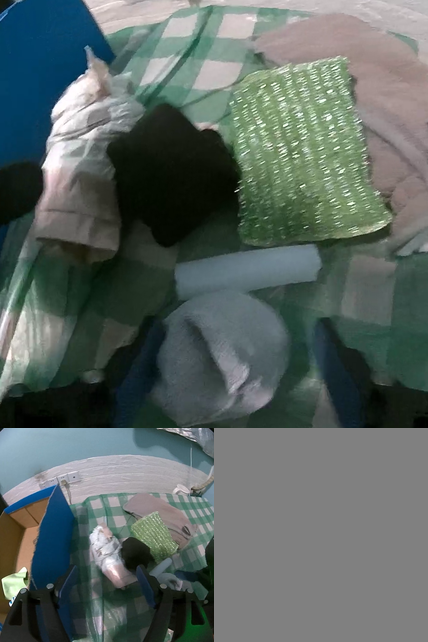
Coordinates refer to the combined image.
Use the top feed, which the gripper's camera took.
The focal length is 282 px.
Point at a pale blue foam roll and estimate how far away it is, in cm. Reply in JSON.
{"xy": [250, 271], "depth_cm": 13.0}
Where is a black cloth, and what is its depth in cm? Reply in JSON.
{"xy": [172, 171], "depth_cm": 12.1}
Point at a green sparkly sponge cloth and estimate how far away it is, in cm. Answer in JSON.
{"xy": [304, 148], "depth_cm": 13.1}
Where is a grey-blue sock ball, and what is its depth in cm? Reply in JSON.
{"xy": [222, 358], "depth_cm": 9.2}
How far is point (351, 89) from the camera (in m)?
0.12
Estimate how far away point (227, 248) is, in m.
0.15
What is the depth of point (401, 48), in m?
0.12
